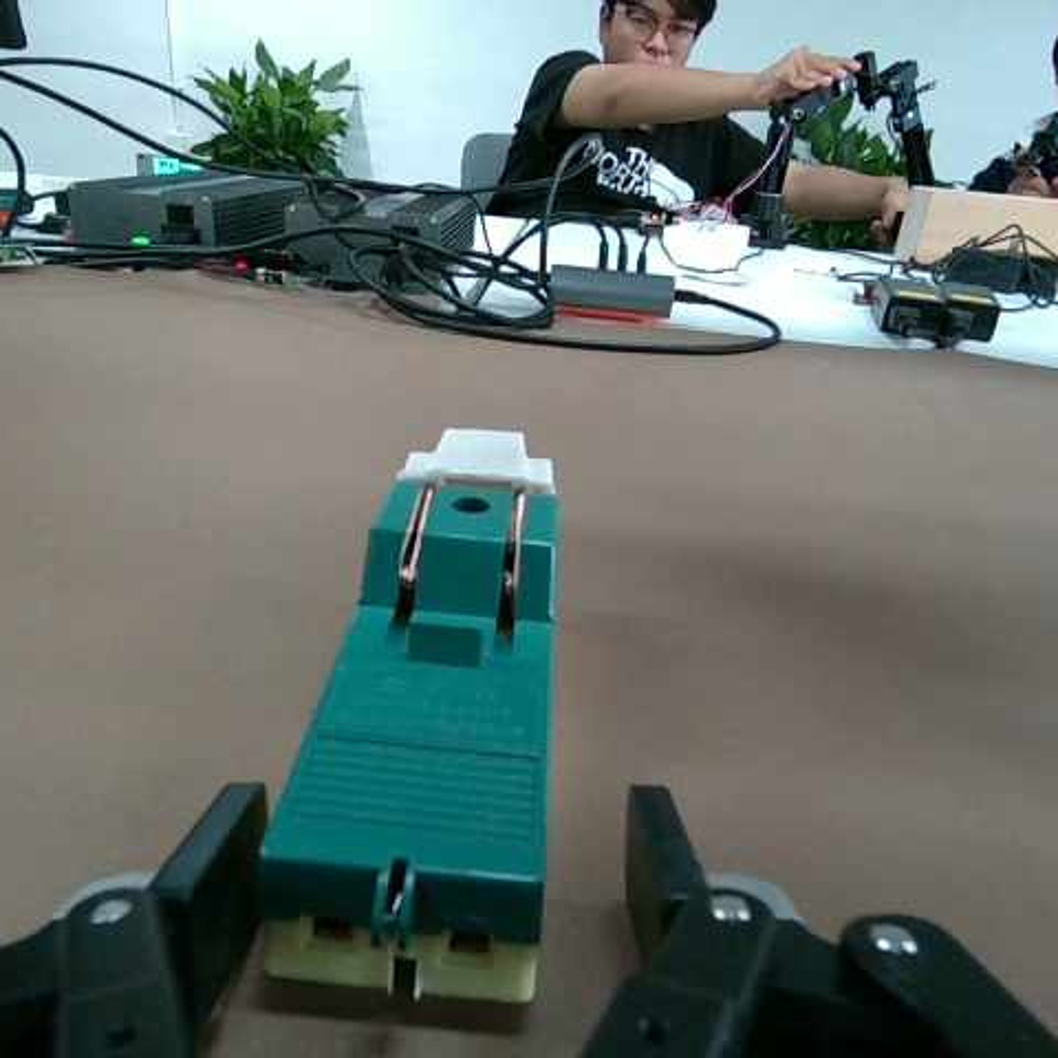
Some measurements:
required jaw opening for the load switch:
4.2 cm
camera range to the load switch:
15.2 cm
